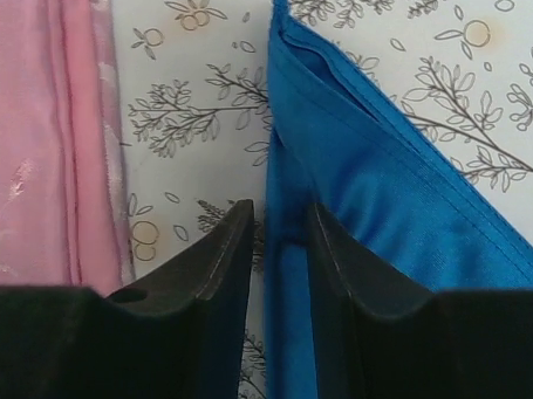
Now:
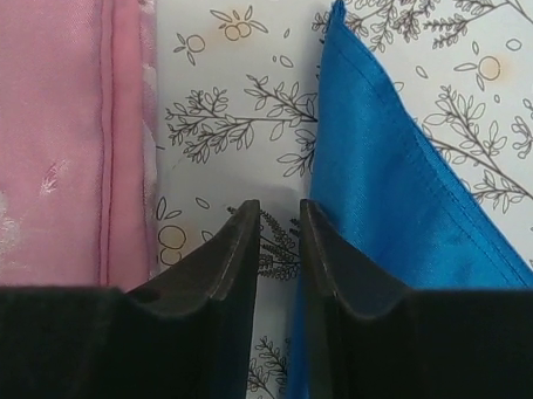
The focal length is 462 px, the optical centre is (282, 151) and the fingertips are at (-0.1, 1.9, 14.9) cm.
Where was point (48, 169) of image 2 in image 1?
[15, 172]
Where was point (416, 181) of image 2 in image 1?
[401, 168]
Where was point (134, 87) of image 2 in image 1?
[90, 86]
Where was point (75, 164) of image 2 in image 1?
[38, 166]
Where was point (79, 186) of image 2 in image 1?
[43, 187]
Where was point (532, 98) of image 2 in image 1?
[530, 63]
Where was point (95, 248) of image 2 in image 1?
[63, 246]
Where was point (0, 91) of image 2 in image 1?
out of view
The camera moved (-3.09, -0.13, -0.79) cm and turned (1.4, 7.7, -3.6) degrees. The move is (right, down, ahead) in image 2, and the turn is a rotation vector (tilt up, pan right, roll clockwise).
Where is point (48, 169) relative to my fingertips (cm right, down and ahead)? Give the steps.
Match in image 1: (15, 172)
Lens distortion: small
Corrected for the turn = (15, 172) rotated by (-1.4, -7.7, 3.6) degrees = (-77, 165)
Parallax in x = -77 - 48 = -125 px
Pixels from centre = -77 - 282 = -359 px
Depth = (focal length * move right - pixels from centre * move ahead) / parallax = (462 * (-3.09) - (-359) * (-0.79)) / (-125) = (-1427.58 - 283.61) / (-125) = -1711.19 / (-125) = 13.7 cm
Right of the camera = (x - centre x) * depth / focal length = (48 - 282) * 13.7 / 462 = -6.9 cm
Down from the camera = (y - centre y) * depth / focal length = (169 - 151) * 13.7 / 462 = 0.5 cm
From the fingertips = (right, down, depth) - fingertips = (-6.9, 0.5, 13.7) - (-0.1, 1.9, 14.9) = (-6.8, -1.4, -1.2) cm
If I closed now, would that point be between the fingertips? no
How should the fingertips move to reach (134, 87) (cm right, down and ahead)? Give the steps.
Match in image 1: (90, 86)
Lens distortion: small
Corrected for the turn = (90, 86) rotated by (-1.4, -7.7, 3.6) degrees = (18, 79)
Parallax in x = 18 - 134 = -116 px
Pixels from centre = 18 - 282 = -264 px
Depth = (focal length * move right - pixels from centre * move ahead) / parallax = (462 * (-3.09) - (-264) * (-0.79)) / (-116) = (-1427.58 - 208.56) / (-116) = -1636.14 / (-116) = 14.1 cm
Right of the camera = (x - centre x) * depth / focal length = (134 - 282) * 14.1 / 462 = -4.5 cm
Down from the camera = (y - centre y) * depth / focal length = (87 - 151) * 14.1 / 462 = -2.0 cm
From the fingertips = (right, down, depth) - fingertips = (-4.5, -2.0, 14.1) - (-0.1, 1.9, 14.9) = (-4.4, -3.9, -0.8) cm
If I closed now, would that point be between the fingertips? no
